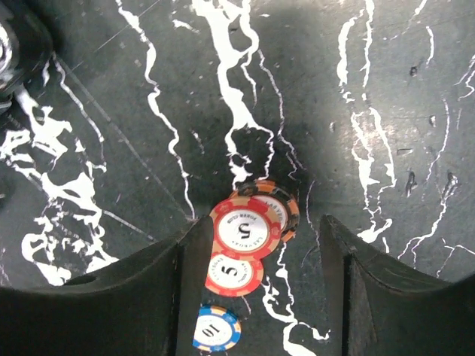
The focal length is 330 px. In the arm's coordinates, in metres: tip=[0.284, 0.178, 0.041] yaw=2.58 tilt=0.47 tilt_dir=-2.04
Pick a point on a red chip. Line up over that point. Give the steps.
Red chip: at (248, 229)
Going straight down, the gripper lands at: (267, 204)
Offset right in the image ≈ -0.010 m
Offset up in the image ≈ -0.016 m
Image right, in the arm's axes = (cos(yaw), sin(yaw)) = (cos(2.58), sin(2.58)) = (-0.846, 0.533)
Image up, in the arm's axes = (-sin(yaw), cos(yaw)) = (-0.533, -0.846)
Move = offset right * image right + offset up * image up = -0.010 * (-0.846, 0.533) + (-0.016) * (-0.533, -0.846) = (0.017, 0.008) m
Target = tip + move = (0.284, 0.178) + (0.017, 0.008) = (0.301, 0.186) m
Distance to move = sqrt(0.017^2 + 0.008^2) = 0.019 m
Lined up before moving (within 0.02 m)? 0.019 < 0.02, so yes
